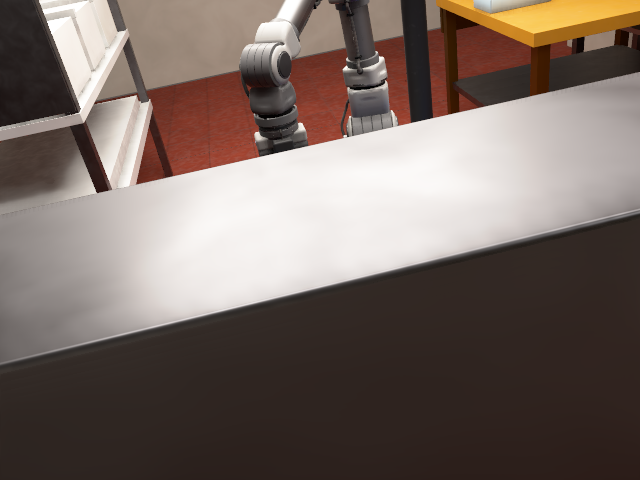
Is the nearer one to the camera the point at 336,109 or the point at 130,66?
the point at 130,66

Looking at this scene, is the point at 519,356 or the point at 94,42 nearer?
the point at 519,356

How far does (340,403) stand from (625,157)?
9.4 cm

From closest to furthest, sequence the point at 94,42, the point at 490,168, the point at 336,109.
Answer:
the point at 490,168 < the point at 94,42 < the point at 336,109

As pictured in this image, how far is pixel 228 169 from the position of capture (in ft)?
0.60

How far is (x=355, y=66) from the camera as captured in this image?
115.0 cm

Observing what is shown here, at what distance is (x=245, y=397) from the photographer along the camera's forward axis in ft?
0.43

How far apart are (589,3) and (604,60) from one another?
3.176 ft

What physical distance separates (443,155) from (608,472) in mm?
105

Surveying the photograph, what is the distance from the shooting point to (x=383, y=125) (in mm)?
1198

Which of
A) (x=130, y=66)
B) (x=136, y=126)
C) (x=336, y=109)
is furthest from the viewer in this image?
(x=336, y=109)

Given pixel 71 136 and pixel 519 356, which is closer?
pixel 519 356

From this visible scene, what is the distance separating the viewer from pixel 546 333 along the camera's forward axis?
139 mm

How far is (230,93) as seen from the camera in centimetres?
556.3

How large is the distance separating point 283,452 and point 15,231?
0.10m

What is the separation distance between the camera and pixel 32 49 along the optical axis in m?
2.03

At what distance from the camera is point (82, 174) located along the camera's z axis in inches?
104.61

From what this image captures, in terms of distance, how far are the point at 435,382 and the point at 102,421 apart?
0.251ft

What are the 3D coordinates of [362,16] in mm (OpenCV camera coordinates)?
(80, -423, 1108)

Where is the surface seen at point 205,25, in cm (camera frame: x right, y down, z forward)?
(-116.8, -218.8, 597.6)

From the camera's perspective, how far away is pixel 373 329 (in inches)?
5.08

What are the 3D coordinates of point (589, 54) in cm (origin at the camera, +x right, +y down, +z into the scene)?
(171.5, -118.0, 372.8)

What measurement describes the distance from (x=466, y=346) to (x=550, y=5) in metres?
3.13
